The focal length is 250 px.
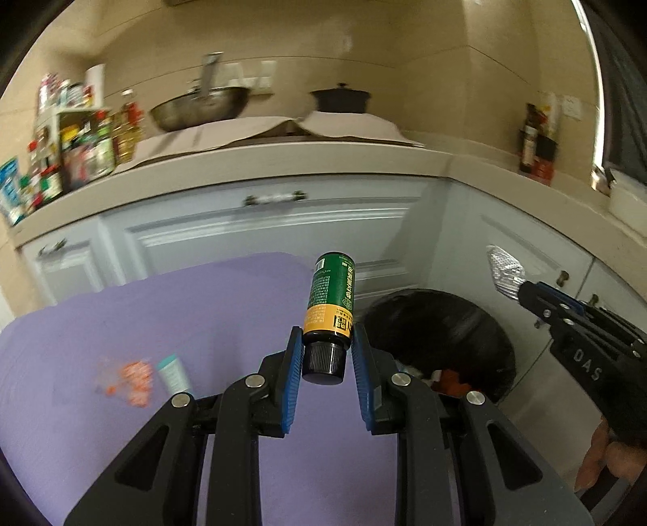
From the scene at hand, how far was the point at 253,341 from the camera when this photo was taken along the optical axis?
245 millimetres

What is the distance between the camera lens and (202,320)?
265mm

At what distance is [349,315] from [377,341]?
34.8 cm

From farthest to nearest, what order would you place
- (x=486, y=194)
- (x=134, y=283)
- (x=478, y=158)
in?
(x=478, y=158)
(x=486, y=194)
(x=134, y=283)

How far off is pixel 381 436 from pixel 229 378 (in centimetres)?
14.4

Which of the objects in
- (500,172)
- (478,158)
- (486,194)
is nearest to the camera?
(500,172)

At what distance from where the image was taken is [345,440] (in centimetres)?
16.0

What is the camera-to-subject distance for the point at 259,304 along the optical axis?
0.973ft

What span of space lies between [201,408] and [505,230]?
0.535 m

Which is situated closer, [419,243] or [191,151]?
[191,151]

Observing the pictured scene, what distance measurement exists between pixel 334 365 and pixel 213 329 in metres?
0.202

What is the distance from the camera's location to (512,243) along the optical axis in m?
0.387

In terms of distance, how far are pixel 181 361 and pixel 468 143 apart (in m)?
0.789

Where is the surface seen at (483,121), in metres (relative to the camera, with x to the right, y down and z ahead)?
(0.463, -0.443, 0.524)

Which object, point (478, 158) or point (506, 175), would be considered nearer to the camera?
point (506, 175)

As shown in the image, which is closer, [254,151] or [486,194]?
[254,151]

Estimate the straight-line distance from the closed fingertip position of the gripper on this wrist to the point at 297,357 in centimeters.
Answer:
3.5

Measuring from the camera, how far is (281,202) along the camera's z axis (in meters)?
0.441

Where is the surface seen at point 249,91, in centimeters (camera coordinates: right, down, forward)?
(-21.8, -50.7, 53.4)

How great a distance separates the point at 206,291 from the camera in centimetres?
31.2

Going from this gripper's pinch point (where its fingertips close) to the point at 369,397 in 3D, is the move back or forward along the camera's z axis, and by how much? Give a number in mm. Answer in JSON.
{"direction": "back", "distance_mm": 60}

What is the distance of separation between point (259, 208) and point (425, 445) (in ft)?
1.547

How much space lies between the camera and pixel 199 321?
0.265m

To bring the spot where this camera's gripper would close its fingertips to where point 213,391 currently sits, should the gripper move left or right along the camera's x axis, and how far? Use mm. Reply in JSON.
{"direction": "left", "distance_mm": 102}

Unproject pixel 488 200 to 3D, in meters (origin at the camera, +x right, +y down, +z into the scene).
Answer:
(0.339, -0.150, 0.426)

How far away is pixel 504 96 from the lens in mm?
481

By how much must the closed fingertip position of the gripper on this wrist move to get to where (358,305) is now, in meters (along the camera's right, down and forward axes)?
(0.084, 0.056, 0.537)
